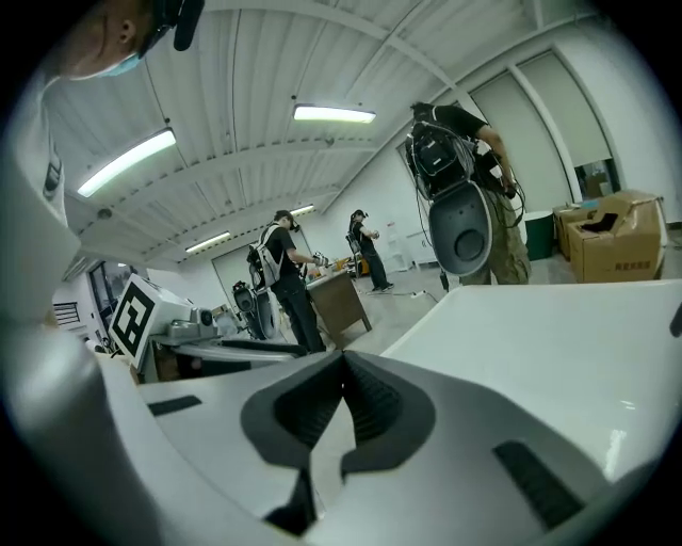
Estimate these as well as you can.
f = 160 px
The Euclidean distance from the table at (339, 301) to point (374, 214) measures 3.2 m.
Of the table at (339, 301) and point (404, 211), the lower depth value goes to the table at (339, 301).
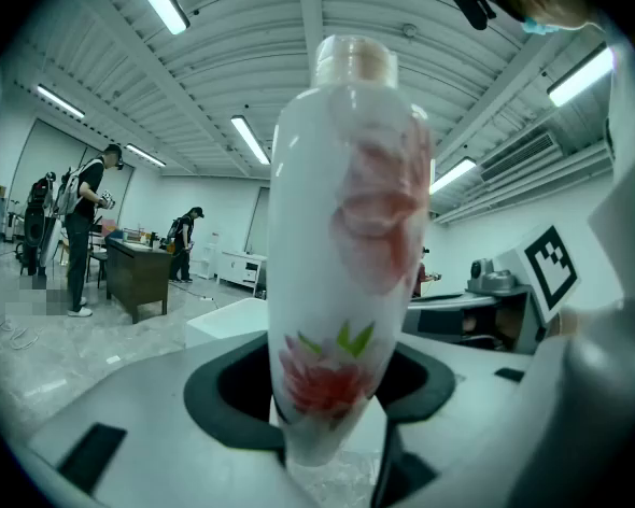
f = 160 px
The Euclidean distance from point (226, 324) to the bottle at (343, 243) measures 1.3 m.
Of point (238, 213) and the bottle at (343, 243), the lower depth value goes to the bottle at (343, 243).
